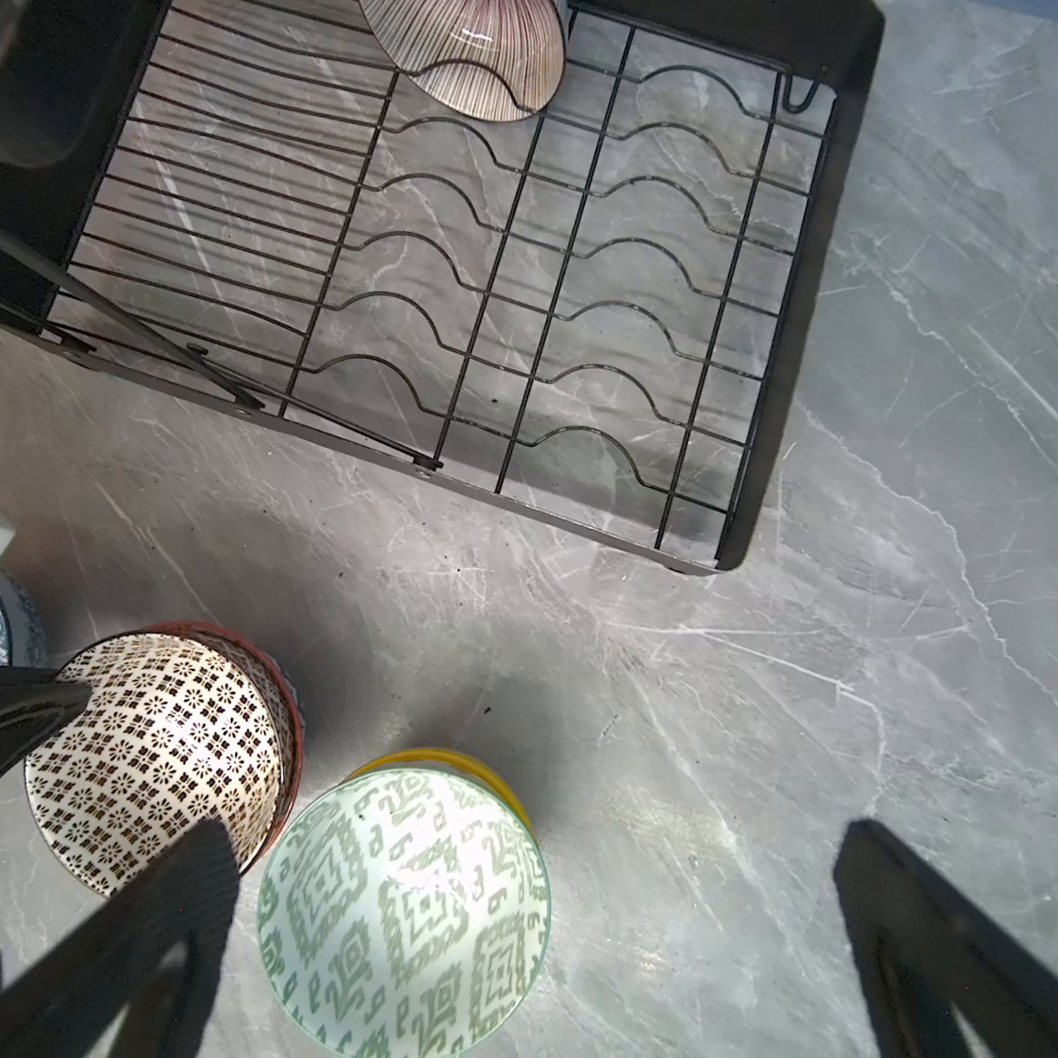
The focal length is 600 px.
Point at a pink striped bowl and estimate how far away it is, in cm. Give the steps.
Location: (466, 55)
Edge pixels: (393, 61), (564, 61)
Apparent span = 564 - 393 = 171 px
Physical span: about 10.0 cm
Distance from the camera = focal length * physical span / apparent span = 600 * 10.0 / 171 = 35.1 cm
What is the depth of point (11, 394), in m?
0.358
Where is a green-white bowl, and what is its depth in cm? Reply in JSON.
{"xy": [400, 905], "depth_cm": 28.1}
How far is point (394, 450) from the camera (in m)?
0.346
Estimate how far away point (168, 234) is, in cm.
36.5
